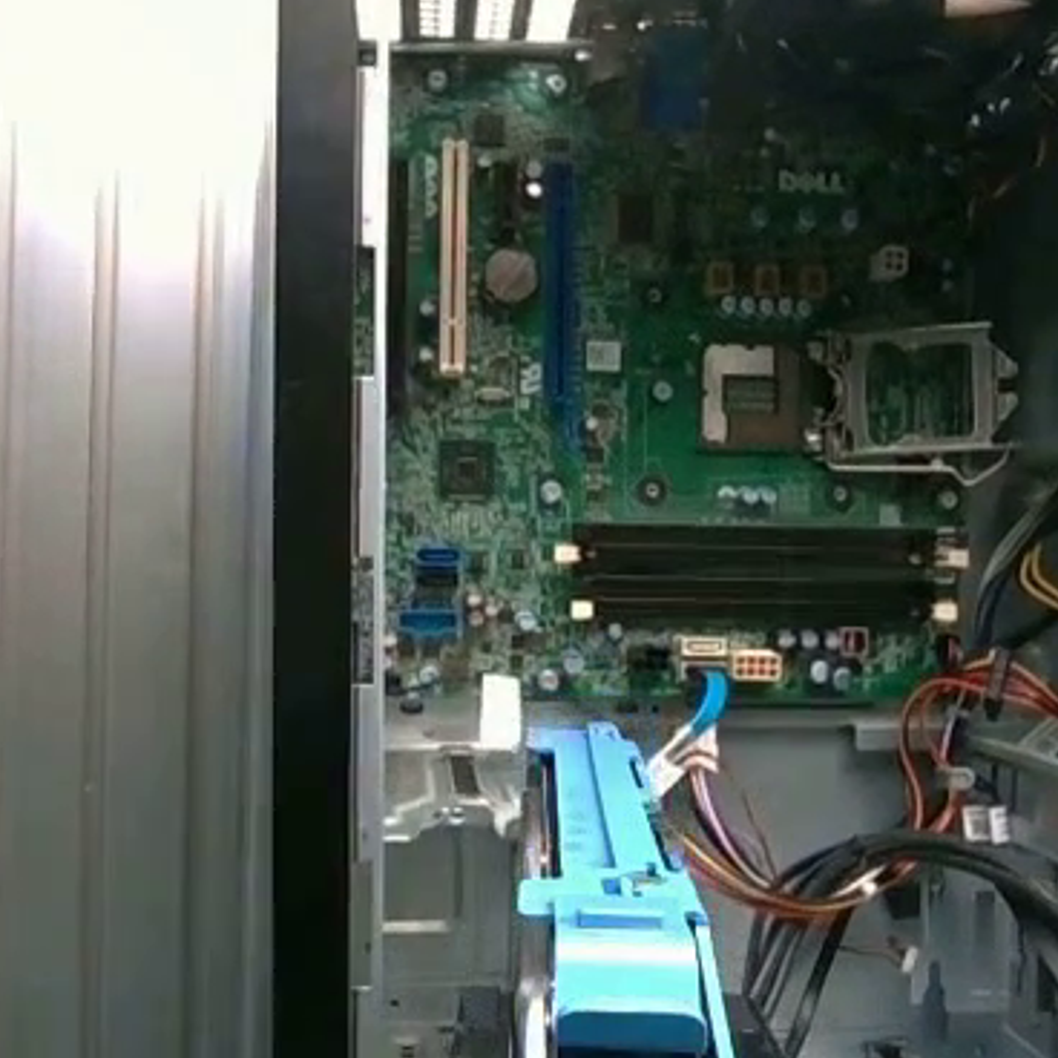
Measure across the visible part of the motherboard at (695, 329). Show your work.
True span ≈ 21.3 cm
Edges: (686, 676), (701, 121)
Span in pixels = sqrt((701 - 686)^2 + (676 - 121)^2) = 555 px
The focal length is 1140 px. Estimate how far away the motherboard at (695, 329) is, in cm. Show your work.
Depth = focal length * true span / span in pixels = 1140 * 21.3 / 555 = 43.8 cm
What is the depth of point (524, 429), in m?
0.432
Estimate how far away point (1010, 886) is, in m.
0.367
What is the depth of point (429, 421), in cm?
42.9
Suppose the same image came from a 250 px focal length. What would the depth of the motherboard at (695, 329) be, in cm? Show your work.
Depth = focal length * true span / span in pixels = 250 * 21.3 / 555 = 9.6 cm
